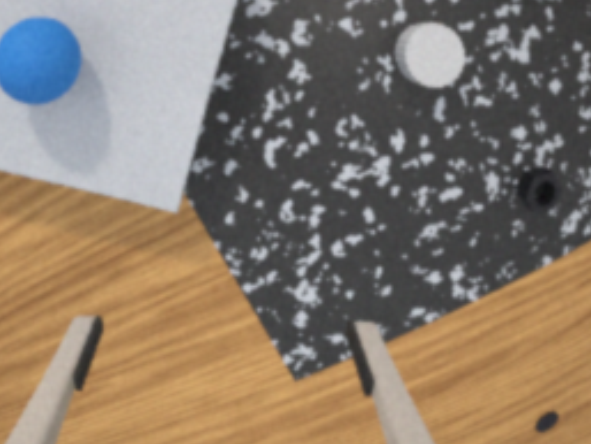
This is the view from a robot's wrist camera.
Where along the depth axis is the point at [490, 362], counting from the camera? 35.3 centimetres
Checking: how far is the box at pixel [120, 24] from my camera right now? 20.4 centimetres
From where this photo was taken, how far away is the ball at pixel [37, 60]? 17.0 centimetres
Tell me the distance from the viewpoint to the cap at pixel [431, 54]. 24.5 centimetres
Tell me which of the coin at pixel [546, 422] and the point at [24, 341] sits nearer to the lens. The point at [24, 341]
